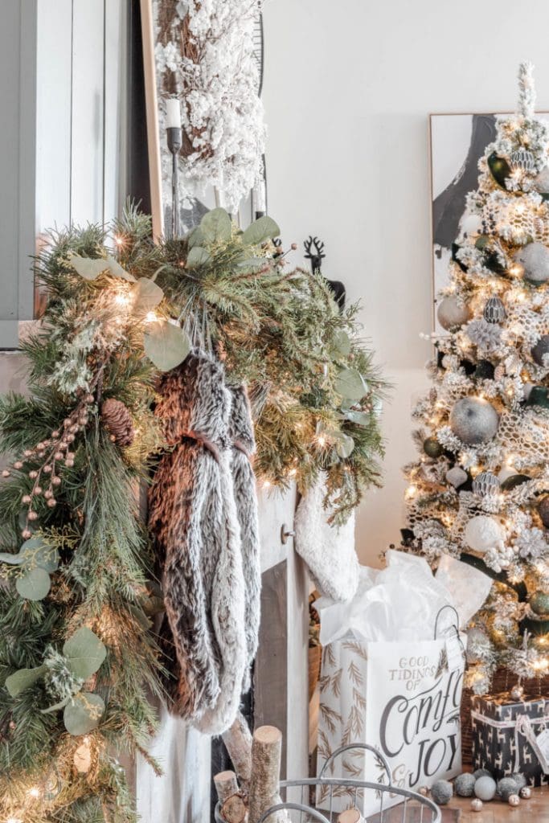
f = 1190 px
Which is nearer in depth, the gray fur stocking at <205, 542> or point <513, 447>?
The gray fur stocking at <205, 542>
Is the gift bag at <389, 714> nearer to the camera than the black metal candle holder, or the other way round?
The black metal candle holder
Please compare the white tissue paper and the birch log at <239, 750> and say which is nearer to the camera.
The birch log
What's the range from the camera to point <415, 703>?
2.40 m
What distance is point <35, 210> from the camera at?
1.57 m
How far is the gift bag at <389, 714> away from the white tissue paper at <403, 600>?
0.25 m
Along the viewing direction, how far away is point <243, 149>?
2.21 m
